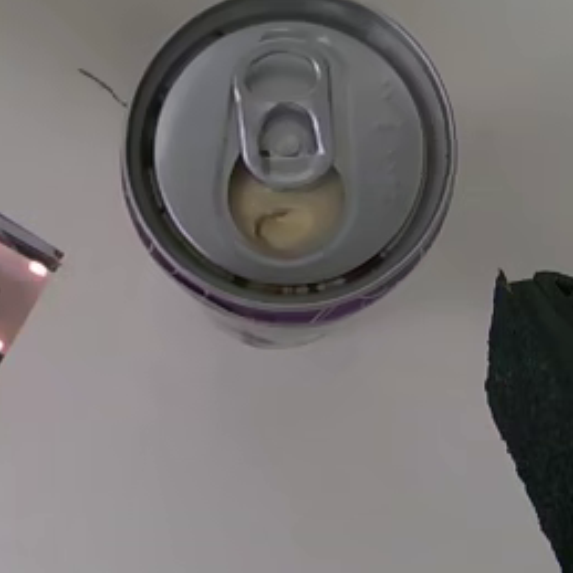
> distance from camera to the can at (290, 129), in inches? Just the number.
5.5
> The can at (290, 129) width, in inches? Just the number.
2.2
